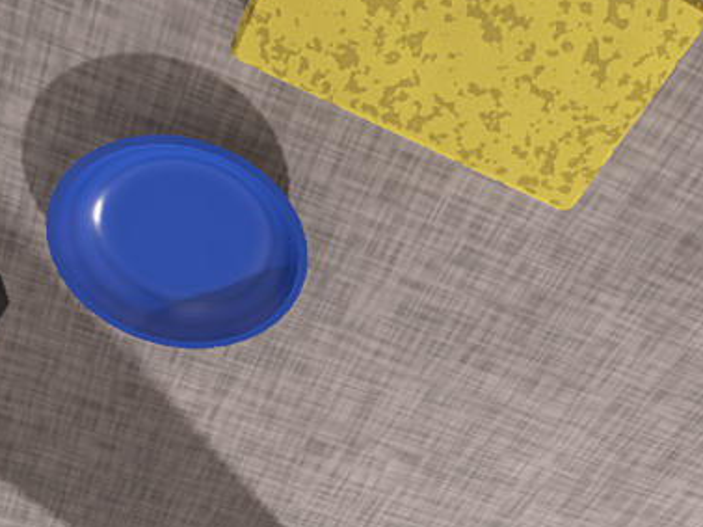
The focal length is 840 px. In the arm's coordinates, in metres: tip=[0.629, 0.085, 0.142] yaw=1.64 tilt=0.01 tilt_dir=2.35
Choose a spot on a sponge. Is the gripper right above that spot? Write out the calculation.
Sponge: pixel (462, 6)
Spot straight below the gripper: (411, 8)
Error right in the picture ~ 0.012 m
Error up in the picture ~ 0.001 m
Picture right, in the arm's axes = (cos(yaw), sin(yaw)) = (cos(1.64), sin(1.64)) = (-0.069, 0.998)
Picture up, in the arm's axes = (-sin(yaw), cos(yaw)) = (-0.998, -0.069)
Move = error right * picture right + error up * picture up = 0.012 * (-0.069, 0.998) + 0.001 * (-0.998, -0.069) = (-0.002, 0.012) m
New position = tip + move = (0.629, 0.085) + (-0.002, 0.012) = (0.627, 0.097) m
Length of the move = sqrt((-0.002)**2 + 0.012**2) = 0.012 m
Lined up (within 0.02 m)? 0.012 < 0.02, so yes
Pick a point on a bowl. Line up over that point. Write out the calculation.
Bowl: pixel (177, 241)
Spot straight below the gripper: (411, 8)
Error right in the picture ~ -0.075 m
Error up in the picture ~ -0.085 m
Picture right, in the arm's axes = (cos(yaw), sin(yaw)) = (cos(1.64), sin(1.64)) = (-0.069, 0.998)
Picture up, in the arm's axes = (-sin(yaw), cos(yaw)) = (-0.998, -0.069)
Move = error right * picture right + error up * picture up = -0.075 * (-0.069, 0.998) + (-0.085) * (-0.998, -0.069) = (0.090, -0.069) m
New position = tip + move = (0.629, 0.085) + (0.090, -0.069) = (0.719, 0.016) m
Length of the move = sqrt(0.090**2 + (-0.069)**2) = 0.113 m
Lined up before moving (within 0.02 m)? 0.113 >= 0.02, so no
